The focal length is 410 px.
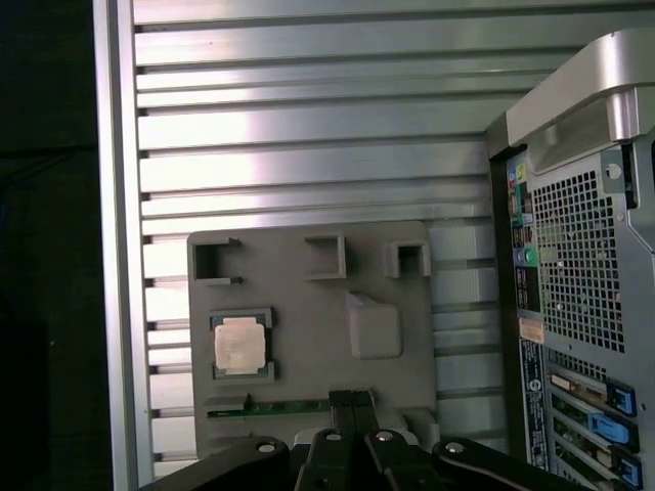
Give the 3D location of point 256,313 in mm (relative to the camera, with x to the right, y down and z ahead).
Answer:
(-60, 56, 354)

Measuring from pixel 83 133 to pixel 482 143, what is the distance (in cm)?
122.6

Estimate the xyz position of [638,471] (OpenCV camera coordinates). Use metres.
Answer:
(0.177, 0.125, 0.228)

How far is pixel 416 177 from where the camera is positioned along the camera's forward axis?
0.379m

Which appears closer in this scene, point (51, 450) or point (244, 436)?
point (244, 436)

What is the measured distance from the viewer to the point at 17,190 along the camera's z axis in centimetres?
119.7

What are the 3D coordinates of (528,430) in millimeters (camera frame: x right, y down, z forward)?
(180, 160, 357)

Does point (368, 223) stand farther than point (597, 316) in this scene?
Yes

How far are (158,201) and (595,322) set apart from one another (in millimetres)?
360

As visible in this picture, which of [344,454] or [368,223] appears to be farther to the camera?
[368,223]

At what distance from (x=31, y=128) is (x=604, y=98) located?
1457mm

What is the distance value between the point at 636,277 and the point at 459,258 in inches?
6.44

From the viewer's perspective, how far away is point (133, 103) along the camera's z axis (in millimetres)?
377

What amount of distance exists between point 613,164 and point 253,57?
0.307 metres

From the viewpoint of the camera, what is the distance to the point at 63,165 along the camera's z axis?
1.200 meters

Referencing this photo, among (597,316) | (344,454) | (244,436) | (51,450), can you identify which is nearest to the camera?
(344,454)

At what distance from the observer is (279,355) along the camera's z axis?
36.5 centimetres

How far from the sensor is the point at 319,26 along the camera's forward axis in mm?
382

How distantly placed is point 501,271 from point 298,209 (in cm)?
19.1

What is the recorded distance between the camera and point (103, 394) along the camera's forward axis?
3.864 ft

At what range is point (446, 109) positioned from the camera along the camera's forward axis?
381mm

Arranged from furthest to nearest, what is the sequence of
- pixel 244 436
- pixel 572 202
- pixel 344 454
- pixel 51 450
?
pixel 51 450, pixel 244 436, pixel 572 202, pixel 344 454

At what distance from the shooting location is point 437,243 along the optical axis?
1.237 ft
